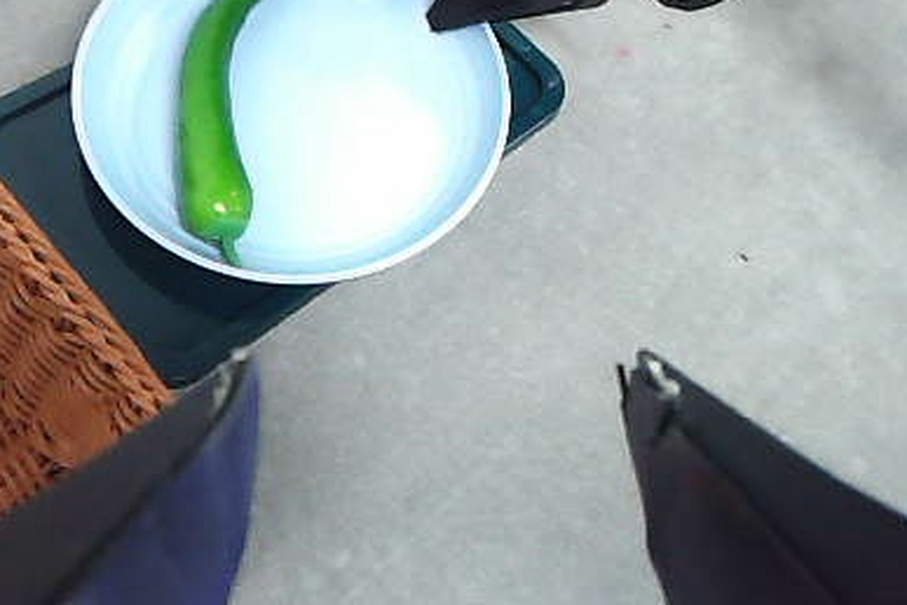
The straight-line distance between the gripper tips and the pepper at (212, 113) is 37 centimetres.
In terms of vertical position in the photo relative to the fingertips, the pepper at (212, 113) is further up.
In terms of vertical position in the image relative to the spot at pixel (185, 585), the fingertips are further up.
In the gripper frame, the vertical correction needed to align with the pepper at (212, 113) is 7 centimetres down.
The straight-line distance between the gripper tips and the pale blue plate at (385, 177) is 39 centimetres.
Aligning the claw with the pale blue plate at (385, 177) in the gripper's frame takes 3 centimetres left and 11 centimetres down.
